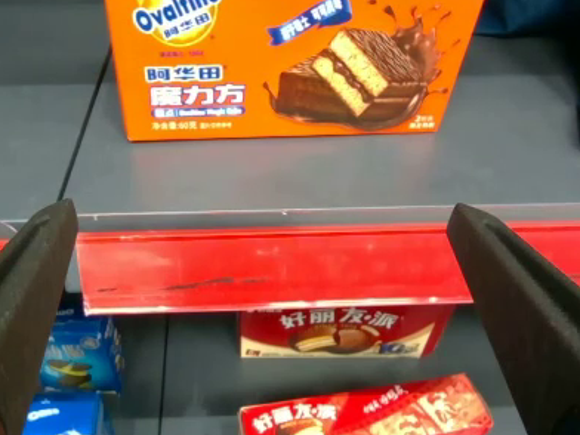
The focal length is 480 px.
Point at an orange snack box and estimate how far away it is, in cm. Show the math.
Location: (295, 48)
Opposite edges: (113, 54), (465, 54)
Span in the image = 465 - 113 = 352 px
Actual span ≈ 18.5 cm
Distance from the camera = focal length * actual span / span in the image = 480 * 18.5 / 352 = 25.2 cm
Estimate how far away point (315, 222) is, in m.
0.245
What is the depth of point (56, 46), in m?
0.373
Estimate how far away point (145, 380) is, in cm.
61.6
